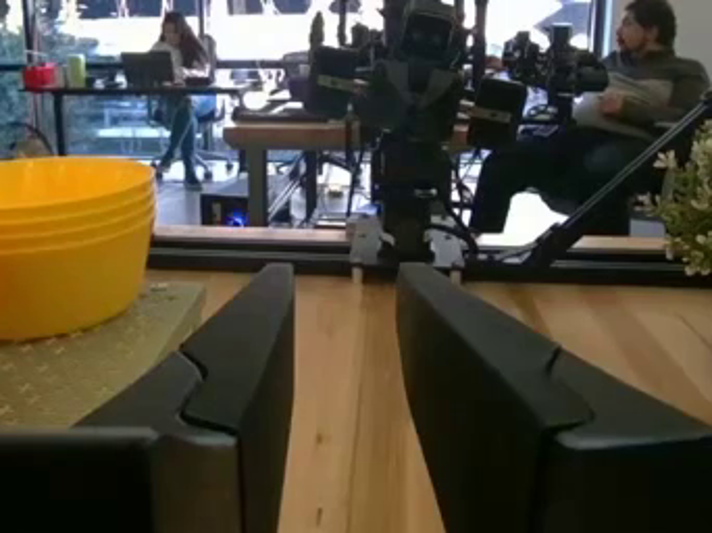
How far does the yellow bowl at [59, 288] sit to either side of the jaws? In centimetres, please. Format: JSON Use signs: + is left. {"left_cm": 11}
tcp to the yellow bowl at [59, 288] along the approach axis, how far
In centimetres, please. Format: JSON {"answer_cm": 17}
